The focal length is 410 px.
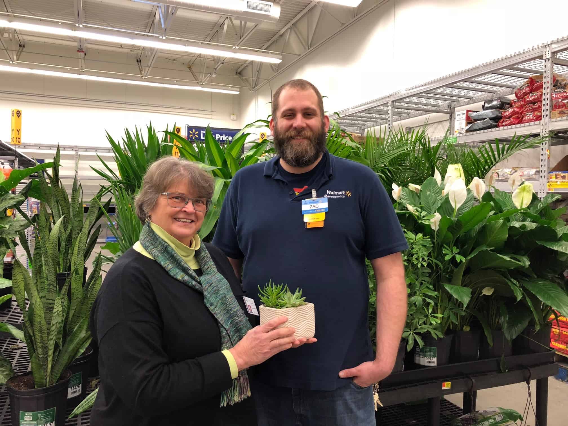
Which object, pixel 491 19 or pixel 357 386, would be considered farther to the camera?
pixel 491 19

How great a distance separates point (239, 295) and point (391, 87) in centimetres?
567

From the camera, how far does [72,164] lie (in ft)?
34.7

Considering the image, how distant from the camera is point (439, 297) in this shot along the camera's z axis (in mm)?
1619

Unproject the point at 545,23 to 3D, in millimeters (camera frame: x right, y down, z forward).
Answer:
(2466, -1786, 3891)

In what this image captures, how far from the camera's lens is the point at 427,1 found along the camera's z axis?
209 inches

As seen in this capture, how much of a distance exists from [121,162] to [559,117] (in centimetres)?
277

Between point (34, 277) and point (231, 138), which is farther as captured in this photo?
point (231, 138)

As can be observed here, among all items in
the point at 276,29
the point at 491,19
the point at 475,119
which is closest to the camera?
the point at 475,119

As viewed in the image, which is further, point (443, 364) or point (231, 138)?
point (231, 138)

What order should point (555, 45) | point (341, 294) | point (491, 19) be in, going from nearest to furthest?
point (341, 294), point (555, 45), point (491, 19)

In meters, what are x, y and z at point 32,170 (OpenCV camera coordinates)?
(-1.07, -0.18, 1.75)

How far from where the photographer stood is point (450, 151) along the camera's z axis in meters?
2.07

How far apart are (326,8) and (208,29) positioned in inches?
115

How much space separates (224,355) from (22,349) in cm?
165

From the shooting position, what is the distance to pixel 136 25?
353 inches

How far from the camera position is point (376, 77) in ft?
21.3

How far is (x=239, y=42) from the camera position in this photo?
27.8 ft

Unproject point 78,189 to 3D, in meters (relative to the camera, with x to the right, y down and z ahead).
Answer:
(-0.97, -0.11, 1.95)

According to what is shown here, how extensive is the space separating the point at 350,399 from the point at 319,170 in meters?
0.65

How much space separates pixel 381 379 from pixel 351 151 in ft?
3.82

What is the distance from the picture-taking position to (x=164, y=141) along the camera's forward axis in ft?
7.66

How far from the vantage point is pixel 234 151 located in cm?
201
